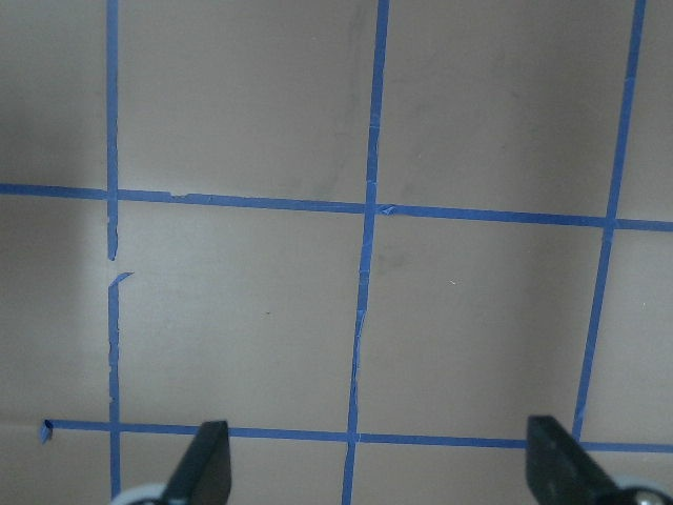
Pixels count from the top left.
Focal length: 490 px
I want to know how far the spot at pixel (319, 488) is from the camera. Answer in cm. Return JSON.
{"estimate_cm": 51.2}
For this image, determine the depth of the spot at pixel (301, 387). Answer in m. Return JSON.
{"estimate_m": 0.494}
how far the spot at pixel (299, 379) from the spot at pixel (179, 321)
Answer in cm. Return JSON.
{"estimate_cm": 13.2}
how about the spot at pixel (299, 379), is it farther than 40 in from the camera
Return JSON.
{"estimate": false}
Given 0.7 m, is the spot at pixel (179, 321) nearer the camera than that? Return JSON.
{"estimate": true}
